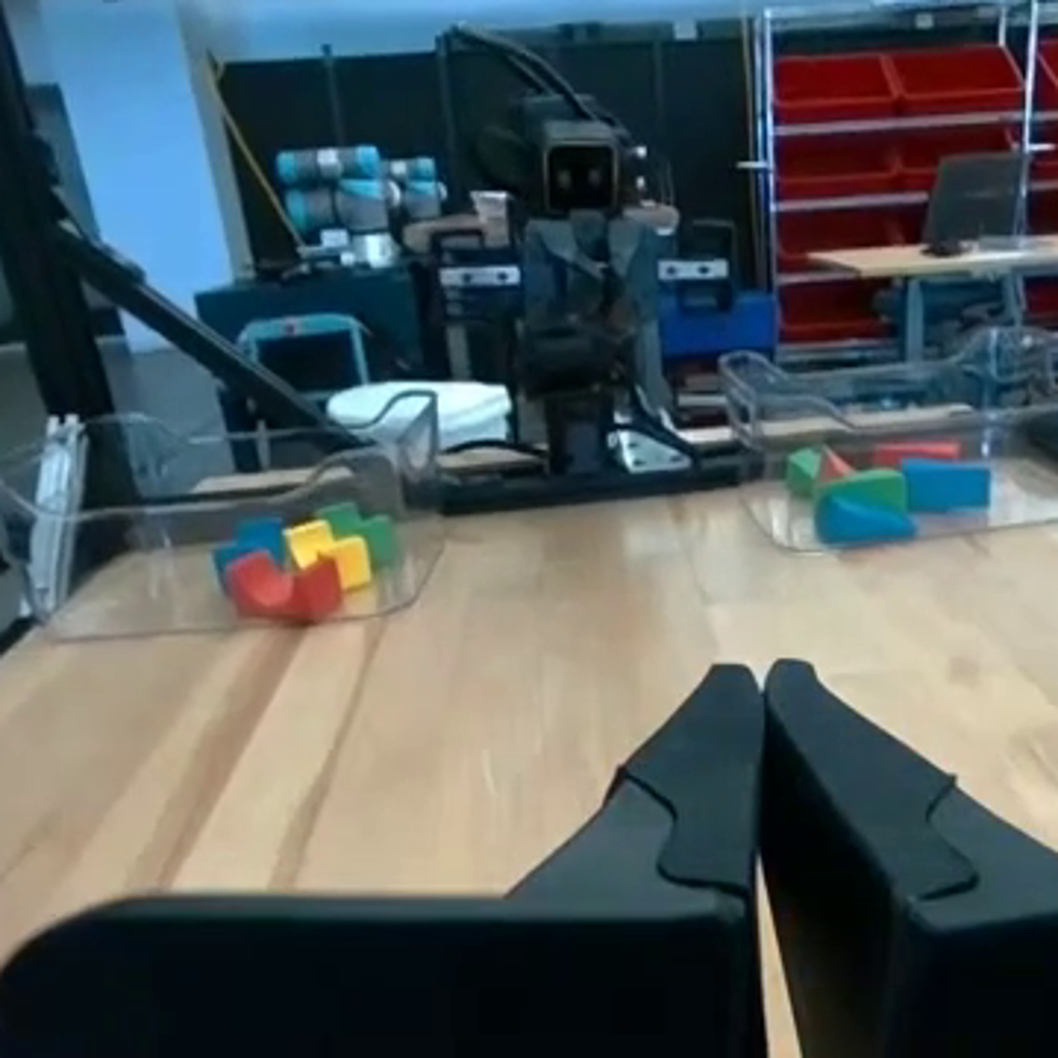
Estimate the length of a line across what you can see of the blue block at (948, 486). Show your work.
Actual size ~ 5.4 cm
Opposite edges: (909, 486), (988, 486)
Size in the image = 988 - 909 = 79 px
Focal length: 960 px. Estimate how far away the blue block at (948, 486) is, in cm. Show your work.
Distance from the camera = focal length * actual size / size in the image = 960 * 5.4 / 79 = 65.6 cm
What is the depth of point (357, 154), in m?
2.615
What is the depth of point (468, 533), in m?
0.706
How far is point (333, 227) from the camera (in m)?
2.678
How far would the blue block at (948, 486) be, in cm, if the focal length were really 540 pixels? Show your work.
Distance from the camera = focal length * actual size / size in the image = 540 * 5.4 / 79 = 36.9 cm
